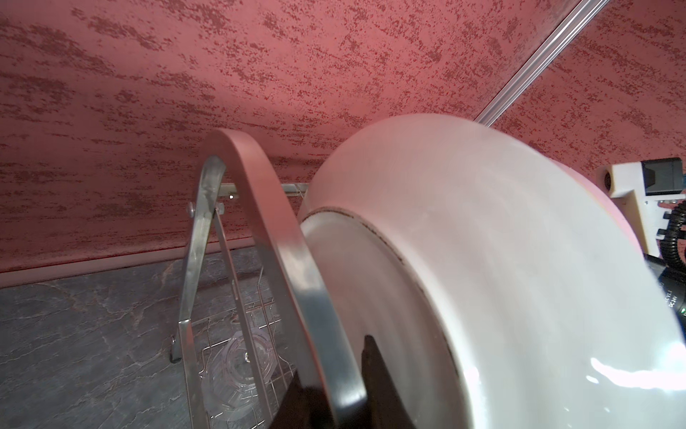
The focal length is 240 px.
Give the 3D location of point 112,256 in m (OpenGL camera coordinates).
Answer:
(-0.381, -0.068, -0.402)

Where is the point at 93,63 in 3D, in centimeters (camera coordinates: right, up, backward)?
(-22.6, 12.8, -22.0)

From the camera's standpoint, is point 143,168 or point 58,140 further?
point 143,168

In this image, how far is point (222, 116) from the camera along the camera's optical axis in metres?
0.315

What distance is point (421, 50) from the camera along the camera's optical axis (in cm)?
38.9

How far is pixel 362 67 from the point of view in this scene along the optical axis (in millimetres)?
360

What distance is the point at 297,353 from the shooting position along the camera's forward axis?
6.6 centimetres

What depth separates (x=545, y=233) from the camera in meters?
0.069

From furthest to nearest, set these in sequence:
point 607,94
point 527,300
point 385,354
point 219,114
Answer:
point 607,94
point 219,114
point 385,354
point 527,300

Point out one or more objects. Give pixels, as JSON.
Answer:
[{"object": "clear cup", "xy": [239, 365]}]

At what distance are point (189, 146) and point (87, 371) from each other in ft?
0.998

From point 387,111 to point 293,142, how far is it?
19.0 cm

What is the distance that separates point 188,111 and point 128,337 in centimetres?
31.8

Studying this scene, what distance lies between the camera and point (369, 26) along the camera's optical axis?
12.42 inches

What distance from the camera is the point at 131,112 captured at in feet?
0.864

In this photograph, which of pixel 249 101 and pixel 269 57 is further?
pixel 249 101

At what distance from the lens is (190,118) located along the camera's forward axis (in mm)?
298

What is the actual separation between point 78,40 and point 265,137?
0.202 metres
